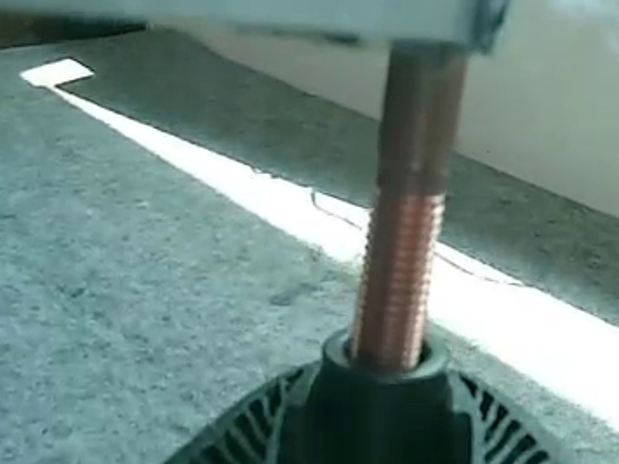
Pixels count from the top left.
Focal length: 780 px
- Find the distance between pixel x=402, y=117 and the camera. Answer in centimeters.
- 10.2 cm.
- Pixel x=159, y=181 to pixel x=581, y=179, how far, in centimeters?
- 26.8 cm.
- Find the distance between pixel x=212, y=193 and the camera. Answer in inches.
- 19.0 in.
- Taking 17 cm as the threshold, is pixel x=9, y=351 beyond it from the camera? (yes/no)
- Yes.
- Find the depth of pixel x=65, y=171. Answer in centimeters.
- 49.8 cm.
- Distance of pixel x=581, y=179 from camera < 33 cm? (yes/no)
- No.
